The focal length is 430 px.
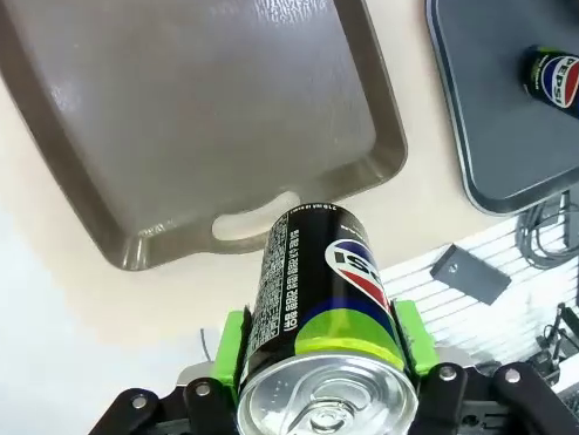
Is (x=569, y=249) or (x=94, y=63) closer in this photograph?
(x=94, y=63)

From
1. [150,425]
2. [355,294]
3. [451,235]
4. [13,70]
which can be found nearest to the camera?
[150,425]

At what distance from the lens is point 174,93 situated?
0.33m

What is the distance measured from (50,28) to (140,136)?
12.3 cm

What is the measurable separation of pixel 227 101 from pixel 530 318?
72.7cm

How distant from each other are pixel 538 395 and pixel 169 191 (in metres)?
0.34

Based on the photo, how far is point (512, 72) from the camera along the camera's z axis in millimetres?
337

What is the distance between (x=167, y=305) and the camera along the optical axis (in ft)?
1.44

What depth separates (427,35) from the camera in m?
0.32

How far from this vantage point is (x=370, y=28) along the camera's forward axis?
29.2 cm

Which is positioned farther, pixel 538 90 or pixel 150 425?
pixel 538 90

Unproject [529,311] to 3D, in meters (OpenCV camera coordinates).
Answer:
(0.466, 0.186, 0.725)

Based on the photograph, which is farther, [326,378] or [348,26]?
[348,26]

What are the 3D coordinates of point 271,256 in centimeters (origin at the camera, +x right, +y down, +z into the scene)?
(-0.7, 1.5, 16.9)

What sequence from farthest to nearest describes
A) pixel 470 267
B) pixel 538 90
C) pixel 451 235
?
pixel 470 267 > pixel 451 235 > pixel 538 90

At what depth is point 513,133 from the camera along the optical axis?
1.209 ft

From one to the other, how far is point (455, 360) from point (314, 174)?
0.910 ft

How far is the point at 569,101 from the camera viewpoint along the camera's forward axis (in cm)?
27.4

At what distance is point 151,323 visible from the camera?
1.488 ft

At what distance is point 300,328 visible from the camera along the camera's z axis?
0.379ft

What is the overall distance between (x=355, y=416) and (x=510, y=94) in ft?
1.14

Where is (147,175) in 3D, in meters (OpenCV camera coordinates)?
(-0.126, -0.037, 0.361)

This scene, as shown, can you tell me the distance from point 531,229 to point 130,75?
23.57 inches
